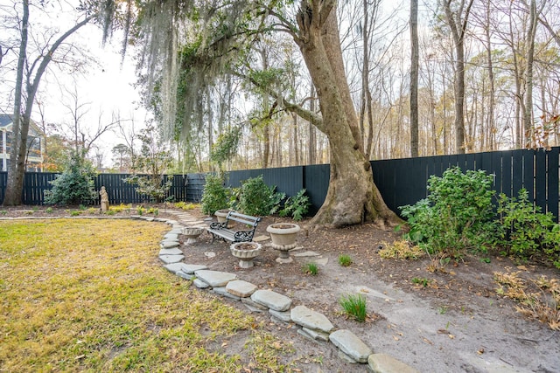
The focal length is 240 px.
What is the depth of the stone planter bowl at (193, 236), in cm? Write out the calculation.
Endpoints: (182, 230), (203, 230)
Actual span ≈ 35.8 cm
Span in pixels = 203 - 182 = 21 px
Distance = focal length × actual span / span in pixels = 240 × 35.8 / 21 = 409.1 cm
